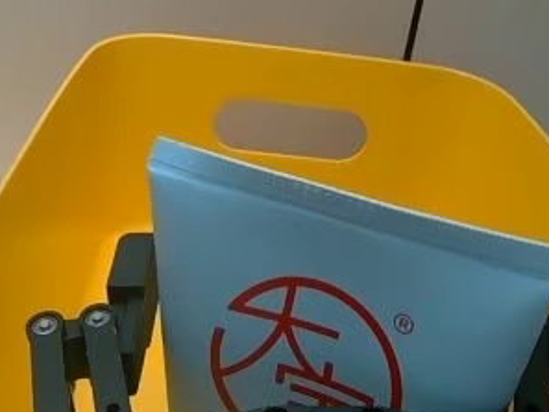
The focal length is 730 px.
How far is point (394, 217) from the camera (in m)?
0.131
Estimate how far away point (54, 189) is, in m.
0.285
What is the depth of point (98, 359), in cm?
14.0
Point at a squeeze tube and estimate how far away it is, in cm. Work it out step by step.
Pixel: (359, 270)
Opposite edges: (159, 277), (519, 377)
Apparent size = √((519 - 159)² + (377 - 277)²) = 374 px
True size ≈ 7.2 cm
Distance = focal length · true size / apparent size = 730 · 7.2 / 374 = 14.1 cm
